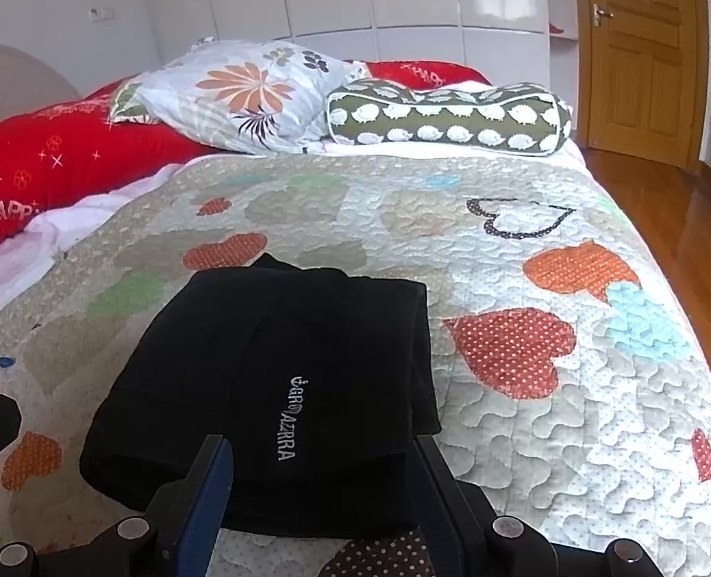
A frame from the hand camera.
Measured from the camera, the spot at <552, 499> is 18.4 cm away.
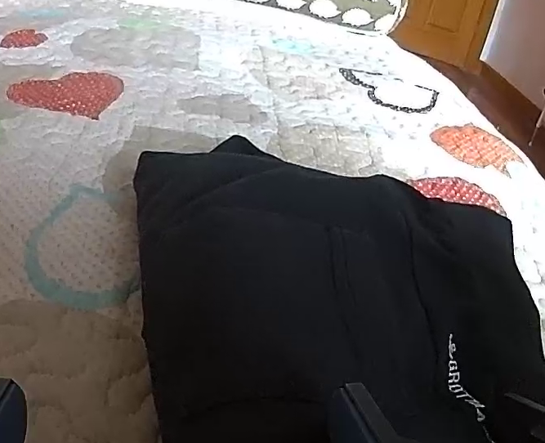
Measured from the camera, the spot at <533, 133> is 236.3 cm away.
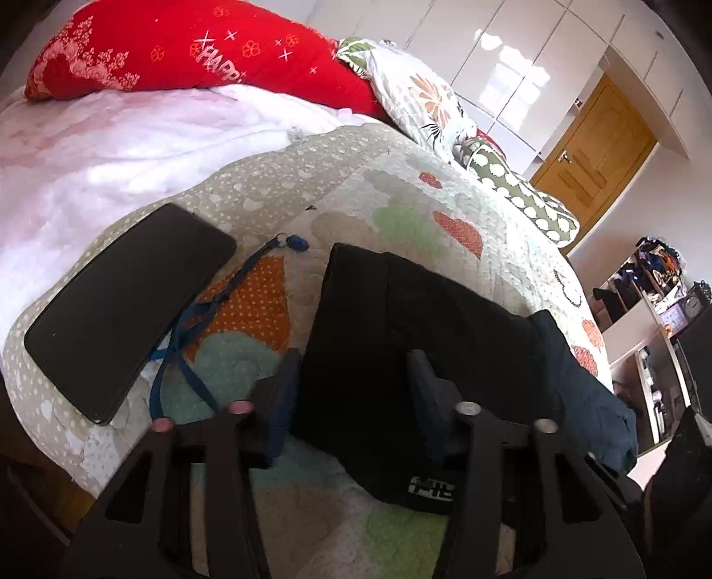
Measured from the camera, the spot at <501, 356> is 18.7 cm away.
